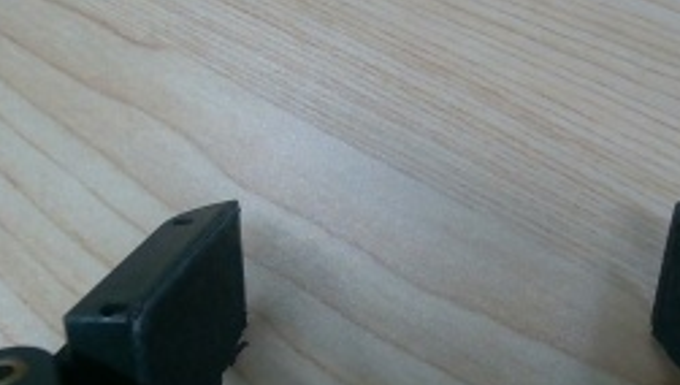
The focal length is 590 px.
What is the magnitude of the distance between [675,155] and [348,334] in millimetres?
75

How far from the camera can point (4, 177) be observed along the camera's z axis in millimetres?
127

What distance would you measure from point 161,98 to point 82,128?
1.7 cm

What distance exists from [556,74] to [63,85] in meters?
0.110

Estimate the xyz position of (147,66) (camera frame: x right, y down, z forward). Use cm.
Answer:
(-4.3, -2.8, 13.9)

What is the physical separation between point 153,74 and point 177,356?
0.086 m

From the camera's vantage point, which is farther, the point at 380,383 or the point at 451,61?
the point at 451,61

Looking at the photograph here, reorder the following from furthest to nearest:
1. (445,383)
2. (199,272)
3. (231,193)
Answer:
(231,193) → (445,383) → (199,272)

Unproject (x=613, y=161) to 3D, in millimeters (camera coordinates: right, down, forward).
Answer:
(55, -6, 115)

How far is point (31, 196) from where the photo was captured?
0.124 meters

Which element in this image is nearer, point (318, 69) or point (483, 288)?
point (483, 288)

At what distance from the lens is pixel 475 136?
12.1 centimetres

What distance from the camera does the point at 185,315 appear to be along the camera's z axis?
0.233ft

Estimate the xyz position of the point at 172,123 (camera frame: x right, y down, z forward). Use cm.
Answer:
(-3.5, -1.5, 13.0)

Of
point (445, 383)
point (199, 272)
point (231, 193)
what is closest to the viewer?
point (199, 272)

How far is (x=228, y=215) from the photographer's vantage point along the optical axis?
8.6cm

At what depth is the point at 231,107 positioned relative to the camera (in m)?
0.131

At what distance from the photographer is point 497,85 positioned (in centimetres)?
12.7

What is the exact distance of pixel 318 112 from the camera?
0.128 meters

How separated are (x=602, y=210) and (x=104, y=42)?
0.118 meters

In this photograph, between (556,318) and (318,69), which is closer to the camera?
(556,318)

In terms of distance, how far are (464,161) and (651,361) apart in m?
0.050

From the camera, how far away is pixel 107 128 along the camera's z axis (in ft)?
0.429
